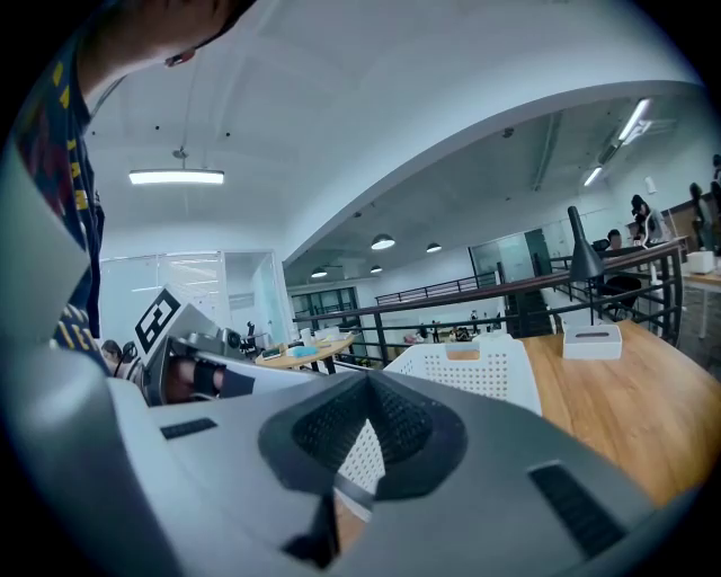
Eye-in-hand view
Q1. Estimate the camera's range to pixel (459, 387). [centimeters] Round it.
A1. 34 cm.

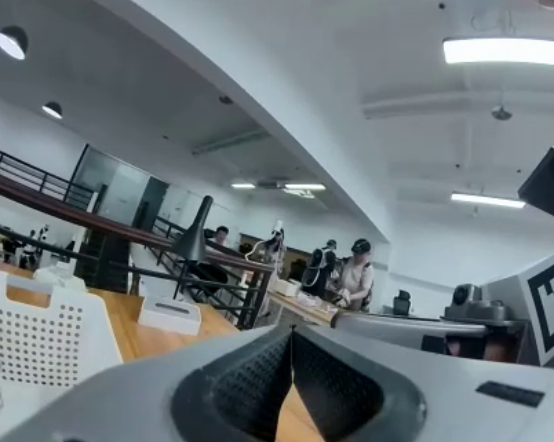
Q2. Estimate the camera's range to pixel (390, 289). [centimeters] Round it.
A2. 407 cm.

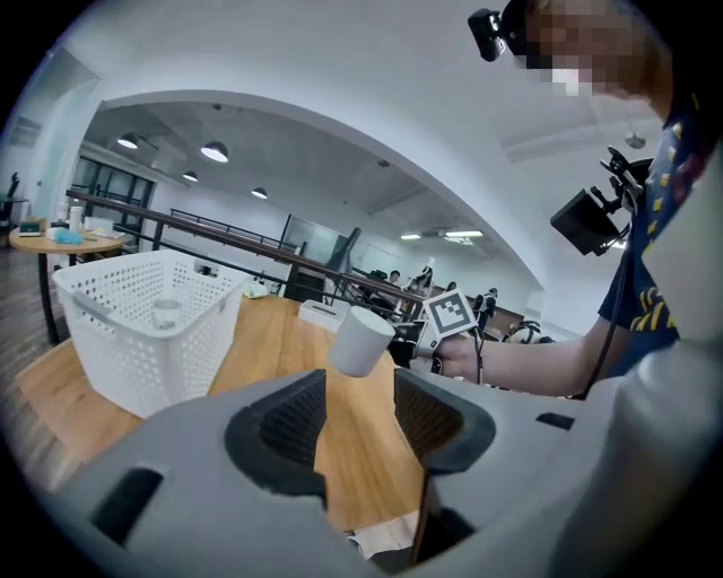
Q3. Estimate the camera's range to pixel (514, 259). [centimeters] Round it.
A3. 221 cm.

